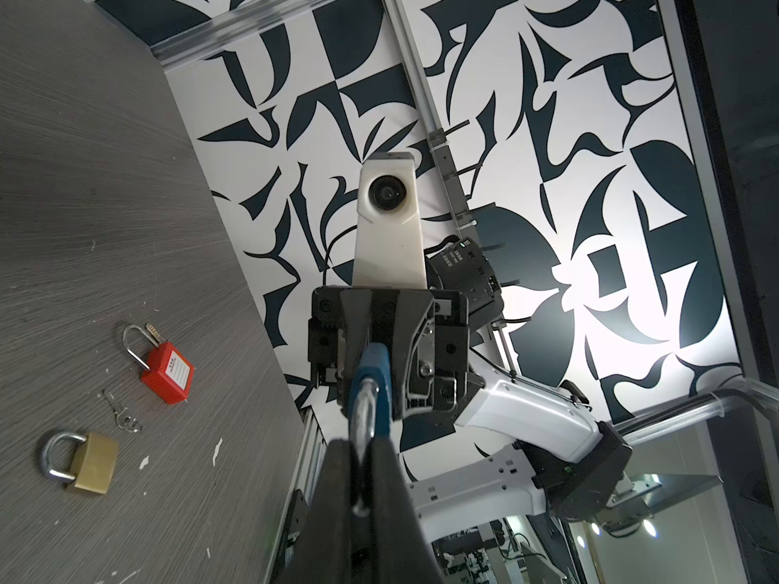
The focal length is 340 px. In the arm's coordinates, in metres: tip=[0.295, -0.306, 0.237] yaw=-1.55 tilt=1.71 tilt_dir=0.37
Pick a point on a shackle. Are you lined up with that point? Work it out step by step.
Shackle: at (365, 412)
Going straight down, the gripper lands: left of the picture
Offset right in the picture ≈ -0.011 m (as if seen from straight overhead; perspective puts the point's pixel right of the landing spot)
Offset up in the picture ≈ 0.001 m
Picture right, in the arm's axes = (cos(yaw), sin(yaw)) = (cos(-1.55), sin(-1.55)) = (0.021, -1.000)
Picture up, in the arm's axes = (-sin(yaw), cos(yaw)) = (1.000, 0.021)
Move = offset right × picture right + offset up × picture up = -0.011 × (0.021, -1.000) + 0.001 × (1.000, 0.021) = (0.001, 0.011) m
Goal = tip + move = (0.295, -0.306) + (0.001, 0.011) = (0.296, -0.295) m
Distance to move = √(0.001² + 0.011²) = 0.011 m
Lined up (within 0.02 m)? 0.011 < 0.02, so yes
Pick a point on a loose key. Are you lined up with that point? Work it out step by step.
Loose key: at (121, 415)
Going straight down, the gripper lands: left of the picture
Offset right in the picture ≈ 0.000 m
Offset up in the picture ≈ 0.193 m
Picture right, in the arm's axes = (cos(yaw), sin(yaw)) = (cos(-1.55), sin(-1.55)) = (0.021, -1.000)
Picture up, in the arm's axes = (-sin(yaw), cos(yaw)) = (1.000, 0.021)
Move = offset right × picture right + offset up × picture up = 0.000 × (0.021, -1.000) + 0.193 × (1.000, 0.021) = (0.193, 0.004) m
Goal = tip + move = (0.295, -0.306) + (0.193, 0.004) = (0.488, -0.302) m
Distance to move = √(0.193² + 0.004²) = 0.193 m
Lined up (within 0.02 m)? 0.193 ≥ 0.02, so no
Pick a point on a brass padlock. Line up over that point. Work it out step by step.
Brass padlock: at (91, 462)
Going straight down, the gripper lands: left of the picture
Offset right in the picture ≈ 0.012 m
Offset up in the picture ≈ 0.145 m
Picture right, in the arm's axes = (cos(yaw), sin(yaw)) = (cos(-1.55), sin(-1.55)) = (0.021, -1.000)
Picture up, in the arm's axes = (-sin(yaw), cos(yaw)) = (1.000, 0.021)
Move = offset right × picture right + offset up × picture up = 0.012 × (0.021, -1.000) + 0.145 × (1.000, 0.021) = (0.145, -0.009) m
Goal = tip + move = (0.295, -0.306) + (0.145, -0.009) = (0.440, -0.315) m
Distance to move = √(0.145² + (-0.009)²) = 0.145 m
Lined up before moving (within 0.02 m)? 0.145 ≥ 0.02, so no
